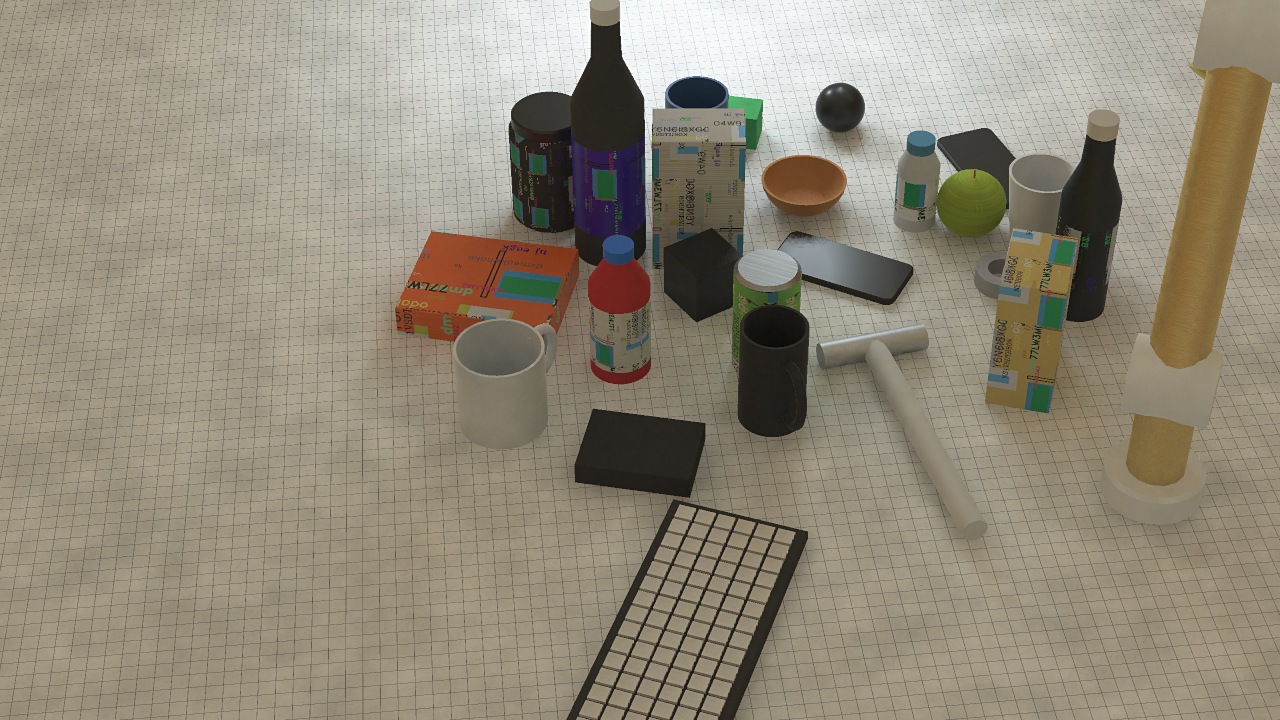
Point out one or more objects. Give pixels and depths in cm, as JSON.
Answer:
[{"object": "keyboard", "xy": [693, 619], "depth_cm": 188.0}, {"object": "bowl", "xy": [803, 184], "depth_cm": 237.8}]

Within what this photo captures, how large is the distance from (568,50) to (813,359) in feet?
2.08

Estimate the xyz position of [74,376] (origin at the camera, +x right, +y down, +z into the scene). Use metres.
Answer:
(-0.567, 0.017, 2.155)

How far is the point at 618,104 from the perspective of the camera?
7.071 feet

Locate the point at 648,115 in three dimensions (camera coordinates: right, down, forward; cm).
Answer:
(1.0, -28.4, 249.6)

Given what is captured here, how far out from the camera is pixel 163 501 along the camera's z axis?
2018 millimetres

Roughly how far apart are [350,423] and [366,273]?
0.24 metres

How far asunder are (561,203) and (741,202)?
0.670ft

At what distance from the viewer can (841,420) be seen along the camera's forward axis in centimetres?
209.4

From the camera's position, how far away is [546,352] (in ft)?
6.95

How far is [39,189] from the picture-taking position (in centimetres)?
239.7

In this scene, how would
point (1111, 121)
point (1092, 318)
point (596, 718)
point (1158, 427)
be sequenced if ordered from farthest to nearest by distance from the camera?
point (1092, 318) → point (1111, 121) → point (1158, 427) → point (596, 718)

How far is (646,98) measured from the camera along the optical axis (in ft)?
8.28

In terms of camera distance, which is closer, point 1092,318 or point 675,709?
point 675,709

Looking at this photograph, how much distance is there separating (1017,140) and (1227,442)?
0.52 meters

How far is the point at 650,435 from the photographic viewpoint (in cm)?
204.5

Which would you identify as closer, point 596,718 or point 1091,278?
point 596,718

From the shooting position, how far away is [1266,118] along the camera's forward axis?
97.57 inches
